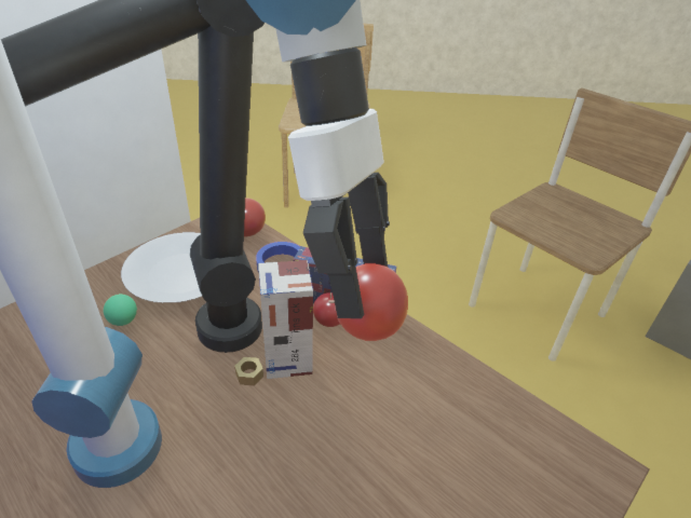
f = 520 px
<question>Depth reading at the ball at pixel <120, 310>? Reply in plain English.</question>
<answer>Around 83.9 cm.</answer>
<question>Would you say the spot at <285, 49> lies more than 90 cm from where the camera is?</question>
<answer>No</answer>
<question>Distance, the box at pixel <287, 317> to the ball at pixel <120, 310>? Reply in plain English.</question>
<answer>~31.5 cm</answer>
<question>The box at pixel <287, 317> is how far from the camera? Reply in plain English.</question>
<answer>Looks like 72.5 cm.</answer>
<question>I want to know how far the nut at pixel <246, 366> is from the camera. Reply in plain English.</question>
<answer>About 80.7 cm from the camera.</answer>
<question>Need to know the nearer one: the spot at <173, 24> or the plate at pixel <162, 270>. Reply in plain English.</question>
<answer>The spot at <173, 24> is nearer the lens.</answer>
